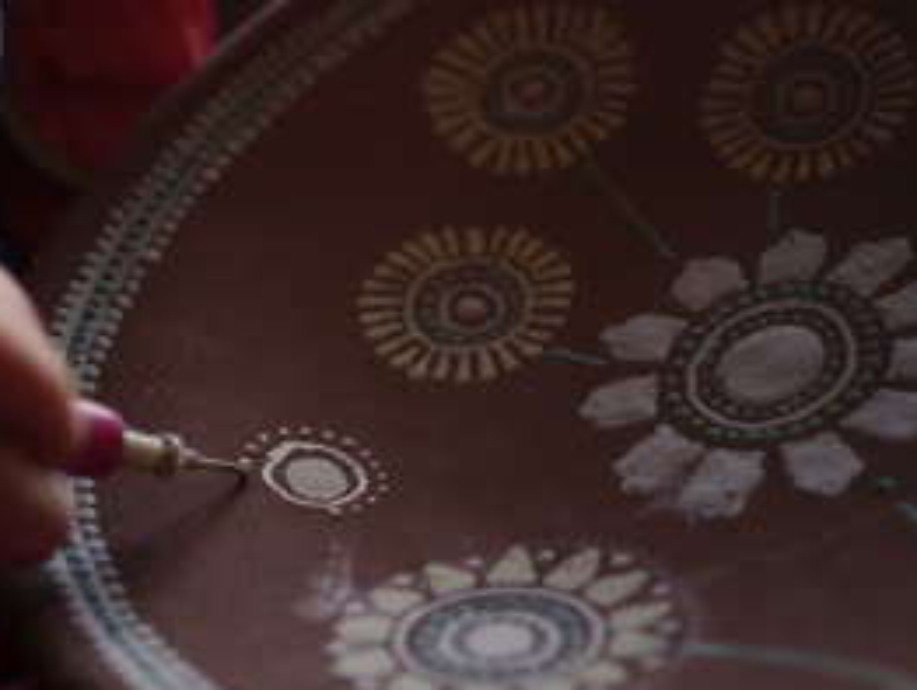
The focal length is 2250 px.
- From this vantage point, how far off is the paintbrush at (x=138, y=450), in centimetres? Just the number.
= 48.0
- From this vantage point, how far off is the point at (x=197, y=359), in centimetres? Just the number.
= 55.3
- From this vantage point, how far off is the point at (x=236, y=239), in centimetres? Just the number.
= 57.5
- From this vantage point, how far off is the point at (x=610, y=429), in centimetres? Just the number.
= 53.6
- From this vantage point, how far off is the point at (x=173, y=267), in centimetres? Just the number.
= 56.7
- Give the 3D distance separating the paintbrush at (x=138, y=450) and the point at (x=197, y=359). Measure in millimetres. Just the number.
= 77
